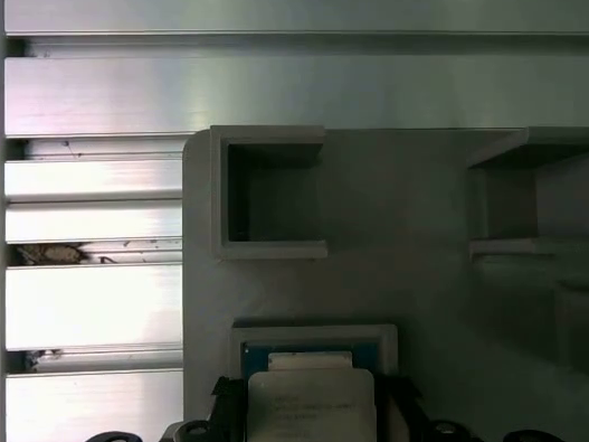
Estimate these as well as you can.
What's the z-distance of the cpu at <312, 429> from the camera?

146 millimetres

Is the surface at <19, 1> farther from the camera than the surface at <252, 134>, or is it the other way around?

the surface at <19, 1>

Please report the distance between the lens and the surface at <561, 43>.

183 millimetres

